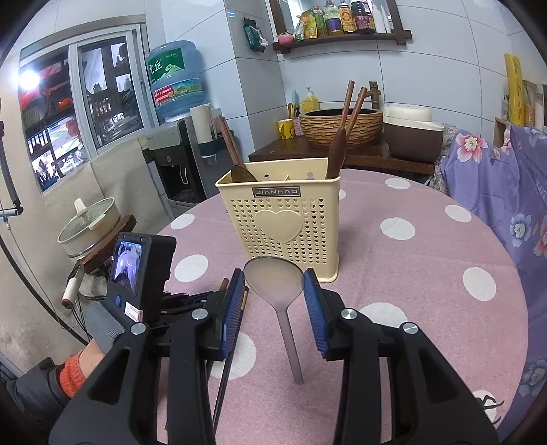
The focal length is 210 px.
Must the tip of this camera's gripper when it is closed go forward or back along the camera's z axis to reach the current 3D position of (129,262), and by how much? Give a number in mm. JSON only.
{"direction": "forward", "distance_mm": 27}

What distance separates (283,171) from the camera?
0.911ft

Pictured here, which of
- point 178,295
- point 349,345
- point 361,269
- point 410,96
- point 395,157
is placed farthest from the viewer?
point 410,96

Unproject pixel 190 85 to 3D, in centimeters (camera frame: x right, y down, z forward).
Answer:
(-38.8, -62.9, 77.5)

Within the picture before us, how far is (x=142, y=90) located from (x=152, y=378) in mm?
1318

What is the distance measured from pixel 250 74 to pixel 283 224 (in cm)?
94.9

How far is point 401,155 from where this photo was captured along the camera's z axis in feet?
2.018

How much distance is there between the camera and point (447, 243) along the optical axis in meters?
0.279

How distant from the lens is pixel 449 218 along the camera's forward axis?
12.93 inches

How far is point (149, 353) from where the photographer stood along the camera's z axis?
0.188 feet

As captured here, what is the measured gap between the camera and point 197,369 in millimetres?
50

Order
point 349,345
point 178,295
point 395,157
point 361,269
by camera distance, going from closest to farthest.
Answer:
point 349,345 < point 178,295 < point 361,269 < point 395,157

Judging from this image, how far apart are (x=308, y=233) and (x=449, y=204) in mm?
391

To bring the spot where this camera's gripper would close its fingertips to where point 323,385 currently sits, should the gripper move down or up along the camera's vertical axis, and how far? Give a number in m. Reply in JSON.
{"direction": "down", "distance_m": 0.134}

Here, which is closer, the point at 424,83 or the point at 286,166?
the point at 286,166

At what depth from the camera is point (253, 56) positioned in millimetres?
830

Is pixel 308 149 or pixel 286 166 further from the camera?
pixel 308 149

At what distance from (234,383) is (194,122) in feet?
2.960

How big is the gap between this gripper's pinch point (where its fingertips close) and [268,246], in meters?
0.153

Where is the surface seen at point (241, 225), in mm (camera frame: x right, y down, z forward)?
(-41, 5, 269)

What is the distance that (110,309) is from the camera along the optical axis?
0.139 m

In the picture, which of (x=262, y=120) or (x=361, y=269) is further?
(x=262, y=120)

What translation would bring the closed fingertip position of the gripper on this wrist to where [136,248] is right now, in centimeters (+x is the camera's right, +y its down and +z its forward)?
(-12.6, -1.2, 3.1)

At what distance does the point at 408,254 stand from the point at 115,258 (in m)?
0.400

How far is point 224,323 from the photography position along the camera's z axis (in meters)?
0.075

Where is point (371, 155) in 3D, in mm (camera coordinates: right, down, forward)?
(359, -242, 688)

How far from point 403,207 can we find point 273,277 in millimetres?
392
